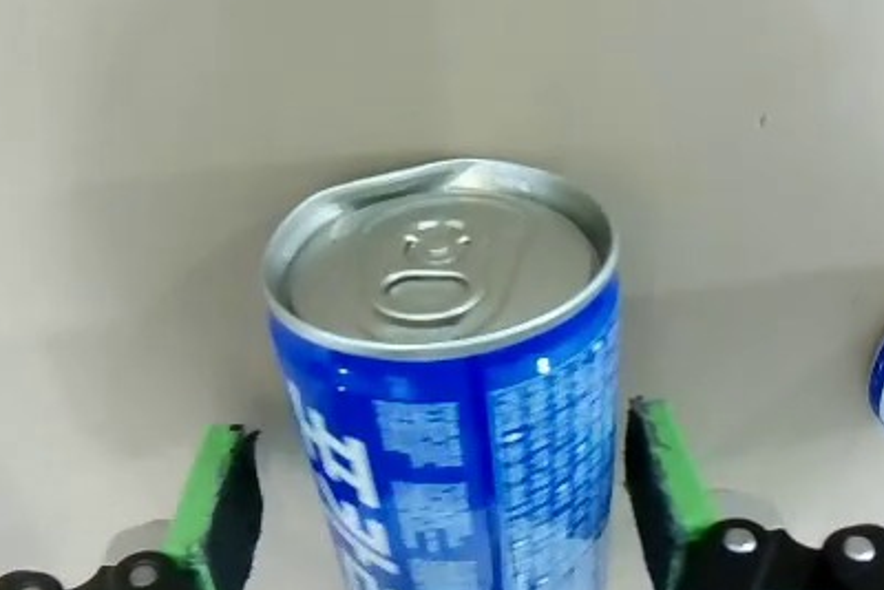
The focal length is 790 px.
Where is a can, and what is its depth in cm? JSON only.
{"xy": [443, 295], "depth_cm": 10.3}
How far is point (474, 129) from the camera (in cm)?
13.6
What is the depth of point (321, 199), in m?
0.128
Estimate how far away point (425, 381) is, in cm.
9.9
